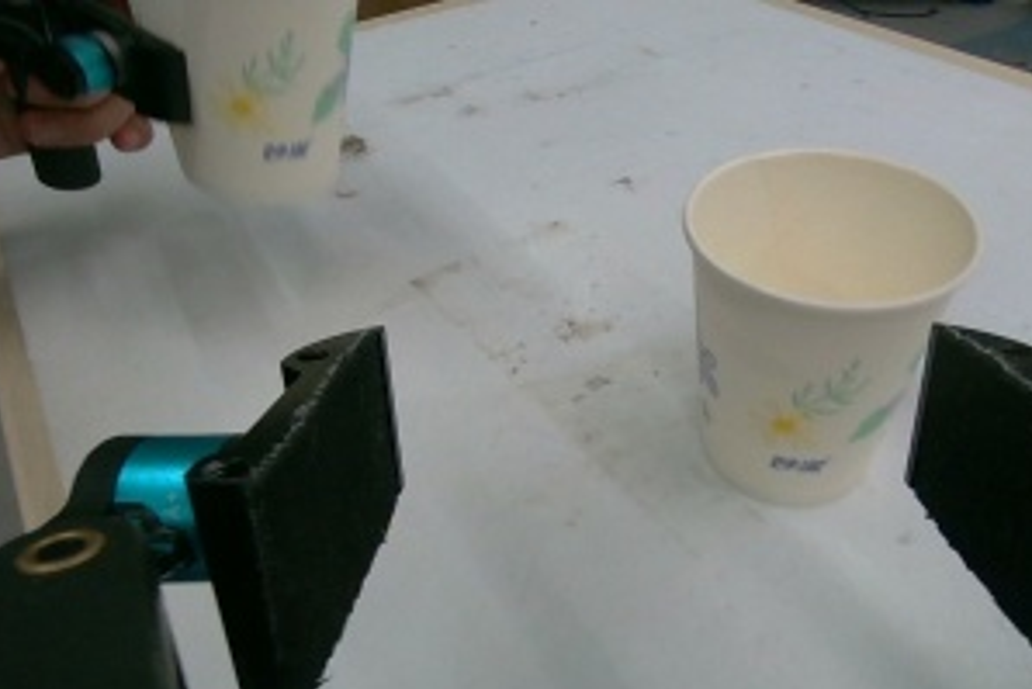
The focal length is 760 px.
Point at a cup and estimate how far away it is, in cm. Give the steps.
Pixel: (832, 240)
Opposite edges: (711, 461), (869, 161)
Apparent size = sqrt((869 - 711)^2 + (461 - 161)^2) = 339 px
Physical size: about 9.5 cm
Distance from the camera = focal length * physical size / apparent size = 760 * 9.5 / 339 = 21.3 cm
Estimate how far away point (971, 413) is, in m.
0.097
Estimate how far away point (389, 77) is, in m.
0.474
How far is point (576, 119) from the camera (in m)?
0.420
